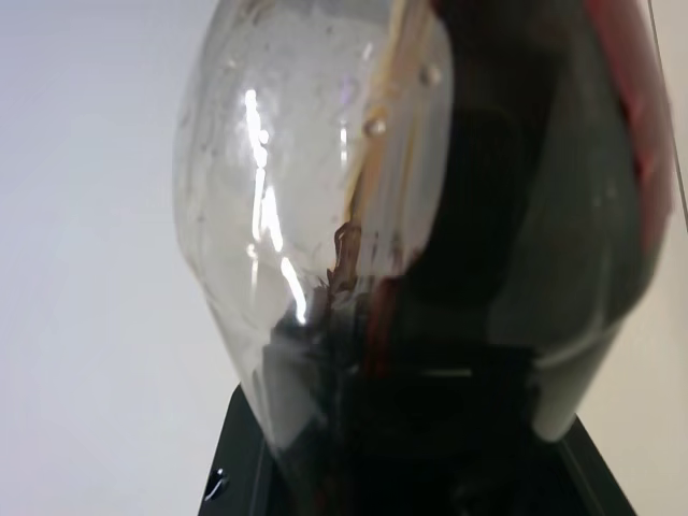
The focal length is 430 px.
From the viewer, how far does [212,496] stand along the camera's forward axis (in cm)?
6.4

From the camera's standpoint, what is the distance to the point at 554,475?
67mm

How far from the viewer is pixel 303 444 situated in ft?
0.21

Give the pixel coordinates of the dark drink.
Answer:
(516, 205)

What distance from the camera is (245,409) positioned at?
70 millimetres

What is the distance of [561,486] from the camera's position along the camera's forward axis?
0.07 meters

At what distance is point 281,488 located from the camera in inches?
2.41

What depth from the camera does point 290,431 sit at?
6.7 centimetres
